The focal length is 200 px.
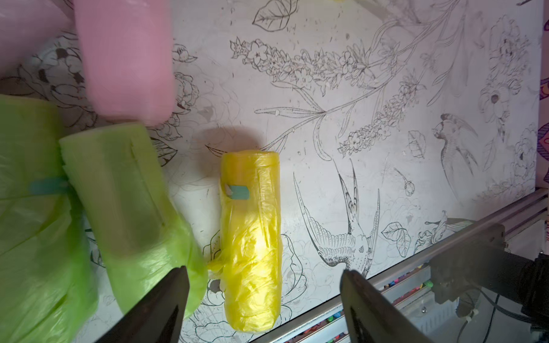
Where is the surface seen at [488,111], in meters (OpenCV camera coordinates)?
(0.366, -0.097, 0.362)

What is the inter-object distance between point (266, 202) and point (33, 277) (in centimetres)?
14.0

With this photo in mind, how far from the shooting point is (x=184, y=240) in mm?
148

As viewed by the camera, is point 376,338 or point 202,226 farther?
point 202,226

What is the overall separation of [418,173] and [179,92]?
0.327 metres

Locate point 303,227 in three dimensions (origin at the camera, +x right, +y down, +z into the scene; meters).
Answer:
(0.032, 0.059, 0.234)

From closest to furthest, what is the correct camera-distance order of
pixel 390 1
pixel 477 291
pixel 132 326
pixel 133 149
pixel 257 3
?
pixel 132 326 < pixel 133 149 < pixel 257 3 < pixel 390 1 < pixel 477 291

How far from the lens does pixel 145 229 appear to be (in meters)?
0.127

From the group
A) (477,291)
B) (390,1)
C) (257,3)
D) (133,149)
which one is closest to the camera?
(133,149)

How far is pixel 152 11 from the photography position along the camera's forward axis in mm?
123

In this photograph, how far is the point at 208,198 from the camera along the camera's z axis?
188mm

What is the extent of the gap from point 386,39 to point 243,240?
0.918 ft

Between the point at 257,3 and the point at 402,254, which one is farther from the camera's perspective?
the point at 402,254

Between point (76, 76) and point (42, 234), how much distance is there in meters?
0.105

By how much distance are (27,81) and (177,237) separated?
144 mm

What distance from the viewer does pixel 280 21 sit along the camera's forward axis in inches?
7.79

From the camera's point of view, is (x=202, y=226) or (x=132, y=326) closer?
(x=132, y=326)

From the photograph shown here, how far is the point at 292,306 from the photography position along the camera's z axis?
23.9 cm

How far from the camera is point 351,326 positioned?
0.312ft

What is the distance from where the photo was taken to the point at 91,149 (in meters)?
0.112

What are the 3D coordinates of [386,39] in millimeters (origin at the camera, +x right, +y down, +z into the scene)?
(138, -154, 255)

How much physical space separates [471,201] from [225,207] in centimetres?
43.1

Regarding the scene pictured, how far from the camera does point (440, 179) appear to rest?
1.071 feet
